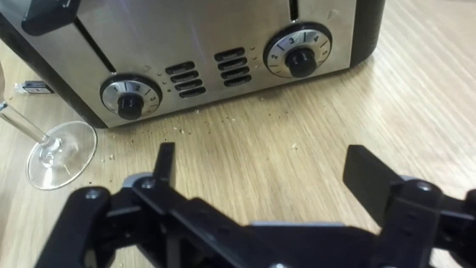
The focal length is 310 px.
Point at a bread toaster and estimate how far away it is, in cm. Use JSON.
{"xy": [196, 26], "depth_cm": 20.4}
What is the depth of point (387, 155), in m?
0.222
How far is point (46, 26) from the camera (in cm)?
16.8
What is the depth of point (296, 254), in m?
0.083
